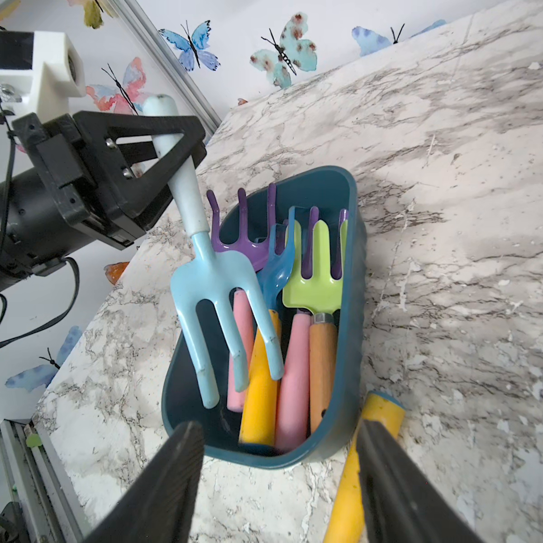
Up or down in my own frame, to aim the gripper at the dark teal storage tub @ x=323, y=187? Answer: up
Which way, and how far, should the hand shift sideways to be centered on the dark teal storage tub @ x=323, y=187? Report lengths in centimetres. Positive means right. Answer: 5.0
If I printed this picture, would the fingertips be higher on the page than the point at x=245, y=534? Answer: yes
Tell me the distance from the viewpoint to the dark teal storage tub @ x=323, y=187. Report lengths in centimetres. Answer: 30.0
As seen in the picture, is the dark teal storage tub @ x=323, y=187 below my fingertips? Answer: no
